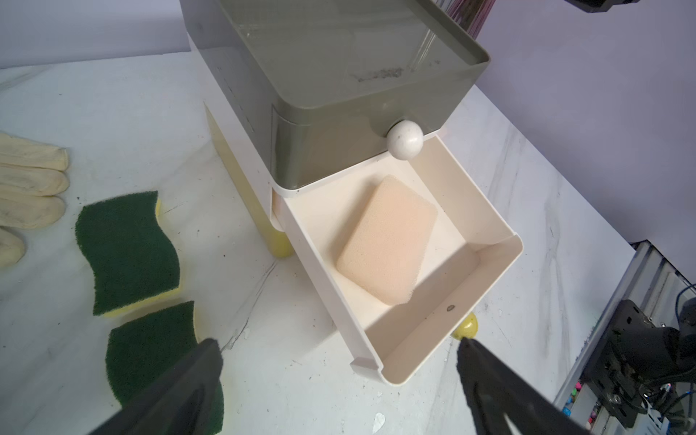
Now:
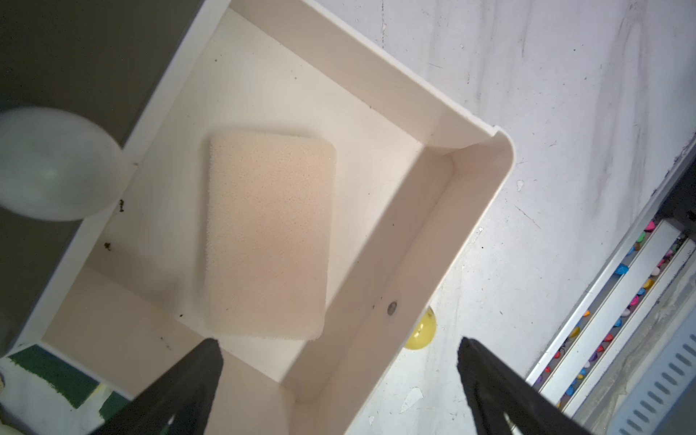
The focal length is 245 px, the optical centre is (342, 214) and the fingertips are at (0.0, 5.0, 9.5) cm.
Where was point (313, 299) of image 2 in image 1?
[408, 278]
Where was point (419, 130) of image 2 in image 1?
[468, 230]
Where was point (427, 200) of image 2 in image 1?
[464, 270]
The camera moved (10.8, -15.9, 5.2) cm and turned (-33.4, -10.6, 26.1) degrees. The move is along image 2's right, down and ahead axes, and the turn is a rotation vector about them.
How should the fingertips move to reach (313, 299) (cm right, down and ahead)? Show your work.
In image 1: (408, 278)
Lens distortion: small
Corrected for the turn = (408, 278) rotated by (33.4, 10.6, -26.1) degrees = (455, 81)
Parallax in y = 81 - 299 = -218 px
Pixels from centre = 81 - 214 = -133 px
Depth = (focal length * move down - pixels from centre * move ahead) / parallax = (245 * (-15.9) - (-133) * 5.2) / (-218) = (-3895.5 - (-691.6)) / (-218) = -3203.9 / (-218) = 14.7 cm
Right of the camera ~ -1.7 cm
Down from the camera ~ 4.8 cm
From the fingertips = (right, down, depth) - fingertips = (-1.7, 4.8, 14.7) - (0.0, 5.0, 9.5) = (-1.7, -0.2, 5.2) cm
Between the fingers? no
